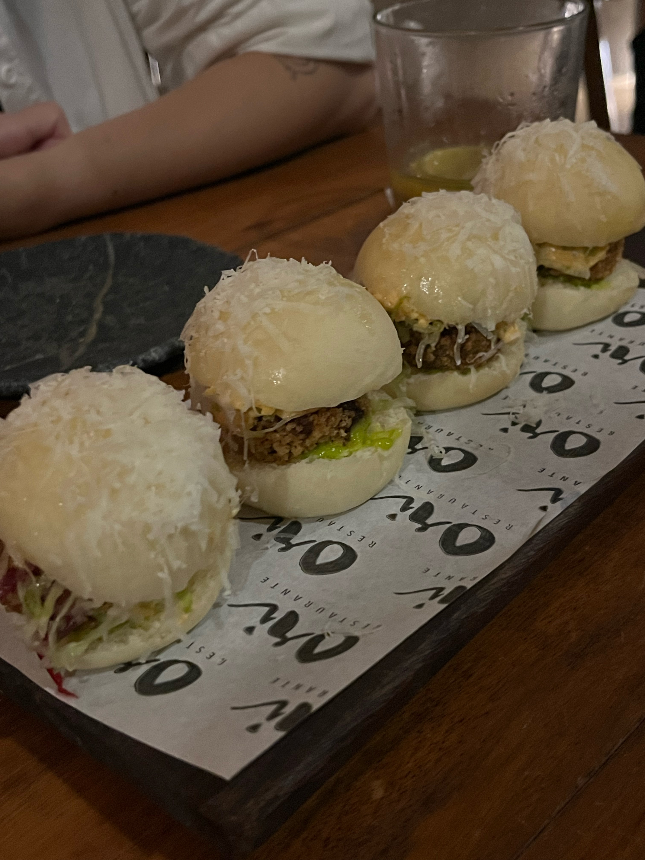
### Using depth, how far is the bottom bun at pixel <156, 632> from the meat patty at pixel <303, 432>? Use a full sentence.
The distance separating the bottom bun at pixel <156, 632> and the meat patty at pixel <303, 432> is roughly 7.3 cm.

### So how far away from us is the mini slider burger at pixel <298, 386> in this picture? Use a full sentence.
The mini slider burger at pixel <298, 386> sits 32.5 cm from the camera.

### Which of the two, point <403, 656> or point <472, 371>, is further from the camera? Use a full sentence.
Between point <403, 656> and point <472, 371>, the more distant from the lens is point <472, 371>.

### What distance is the bottom bun at pixel <156, 632> from the camera at? Use a full sentence.
The bottom bun at pixel <156, 632> appears at a camera distance of 30.0 cm.

### When you look at this photo, can you tell me which of the two, point <585, 726> or point <312, 552>, is positioned farther away from the camera that took it? Use a full sentence.
Comparing point <312, 552> and point <585, 726>, the more distant object is point <312, 552>.

### From the mini slider burger at pixel <298, 386>, how far is point <312, 552>? Use a full sentence.
In the real scene, the mini slider burger at pixel <298, 386> and point <312, 552> are separated by 4.6 cm, point to point.

